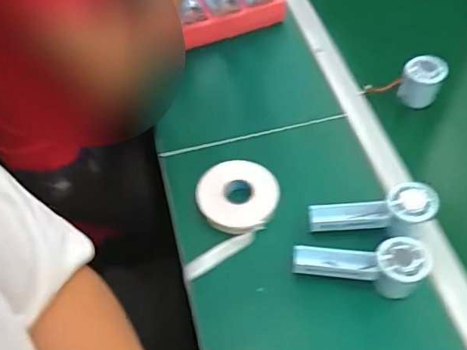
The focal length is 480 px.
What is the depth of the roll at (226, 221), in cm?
65.0
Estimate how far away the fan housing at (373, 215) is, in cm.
62.5
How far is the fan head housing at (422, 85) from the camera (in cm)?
75.5
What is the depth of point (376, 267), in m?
0.552
